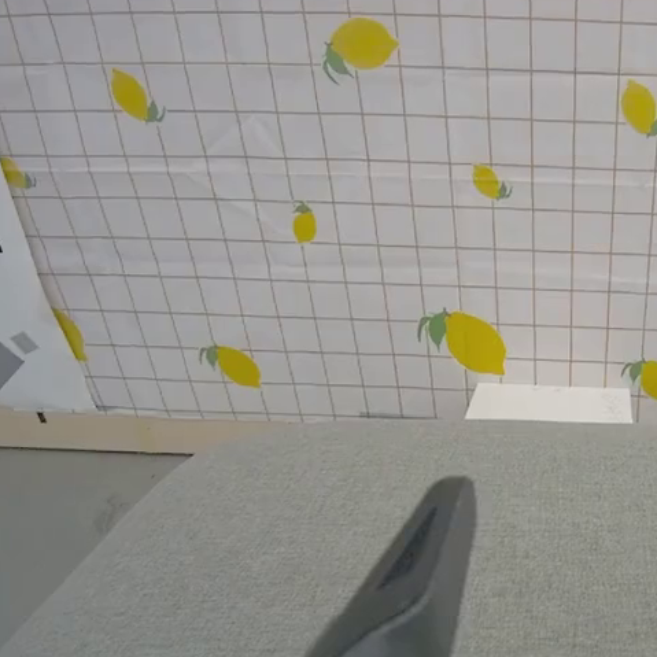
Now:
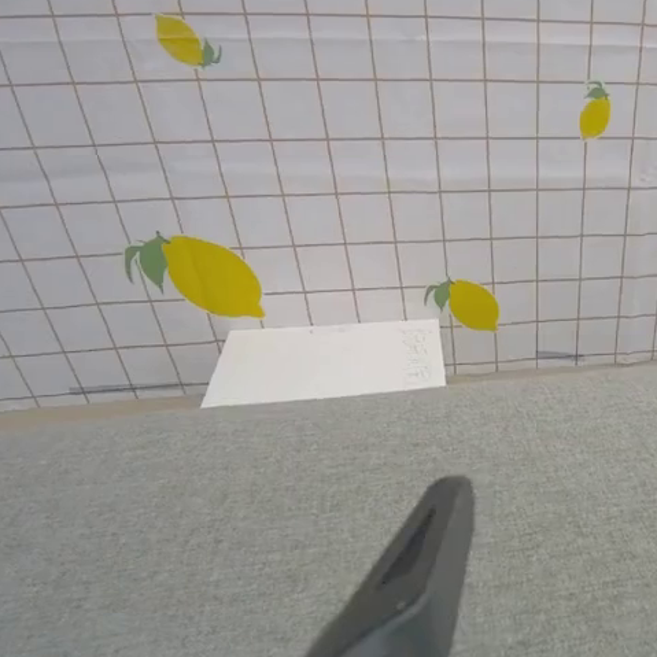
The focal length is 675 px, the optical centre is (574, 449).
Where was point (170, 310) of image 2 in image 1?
[441, 364]
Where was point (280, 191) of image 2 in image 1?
[533, 286]
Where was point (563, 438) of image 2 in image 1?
out of view
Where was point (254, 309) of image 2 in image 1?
[498, 368]
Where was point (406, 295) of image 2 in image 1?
[609, 368]
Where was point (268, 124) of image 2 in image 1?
[533, 239]
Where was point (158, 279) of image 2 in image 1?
[437, 341]
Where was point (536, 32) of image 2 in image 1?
out of view
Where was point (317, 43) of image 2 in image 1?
[576, 186]
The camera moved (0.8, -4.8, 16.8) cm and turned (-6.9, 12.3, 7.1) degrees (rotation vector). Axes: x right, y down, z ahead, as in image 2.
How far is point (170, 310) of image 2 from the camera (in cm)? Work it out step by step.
Match in image 1: (441, 364)
Lens distortion: small
Corrected for the turn = (441, 364) rotated by (6.9, -12.3, -7.1) degrees = (260, 299)
Shift in x = 260 - 170 = 90 px
Pixels from centre = 260 - 574 = -314 px
Depth = (focal length * move right - pixels from centre * move ahead) / shift = (675 * 0.8 - (-314) * 16.8) / 90 = (540 - (-5275.2)) / 90 = 5815.2 / 90 = 64.6 cm
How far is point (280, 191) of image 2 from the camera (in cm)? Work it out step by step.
Match in image 1: (533, 286)
Lens distortion: small
Corrected for the turn = (533, 286) rotated by (6.9, -12.3, -7.1) degrees = (352, 204)
Shift in x = 352 - 280 = 72 px
Pixels from centre = 352 - 574 = -222 px
Depth = (focal length * move right - pixels from centre * move ahead) / shift = (675 * 0.8 - (-222) * 16.8) / 72 = (540 - (-3729.6)) / 72 = 4269.6 / 72 = 59.3 cm
